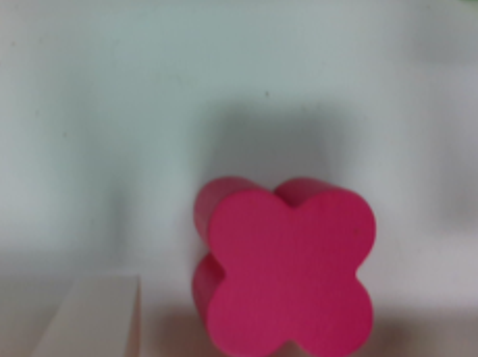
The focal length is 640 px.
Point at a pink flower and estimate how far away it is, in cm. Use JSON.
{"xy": [275, 283], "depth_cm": 14.8}
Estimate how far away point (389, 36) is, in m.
0.175
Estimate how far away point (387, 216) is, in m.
0.177
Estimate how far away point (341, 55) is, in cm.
17.4
